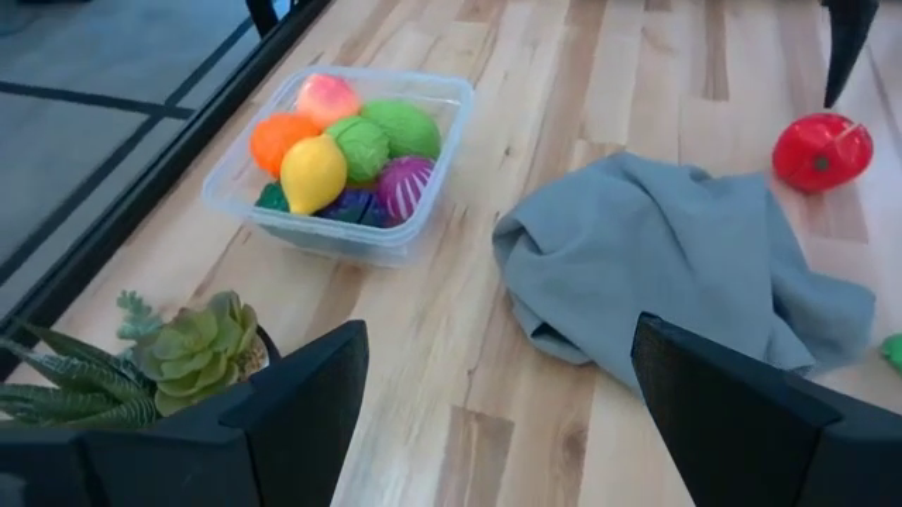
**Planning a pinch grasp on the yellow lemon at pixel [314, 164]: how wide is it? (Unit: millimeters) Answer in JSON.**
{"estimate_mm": 44}

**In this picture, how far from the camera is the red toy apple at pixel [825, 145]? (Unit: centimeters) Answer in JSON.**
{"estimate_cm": 32.7}

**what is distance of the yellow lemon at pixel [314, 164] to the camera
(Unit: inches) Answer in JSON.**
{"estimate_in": 12.0}

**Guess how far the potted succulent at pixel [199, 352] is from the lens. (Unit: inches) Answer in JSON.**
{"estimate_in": 9.4}

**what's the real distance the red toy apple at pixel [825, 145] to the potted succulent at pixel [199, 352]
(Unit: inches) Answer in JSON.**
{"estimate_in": 17.0}

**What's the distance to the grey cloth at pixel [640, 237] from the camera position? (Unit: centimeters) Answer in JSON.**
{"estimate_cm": 29.6}

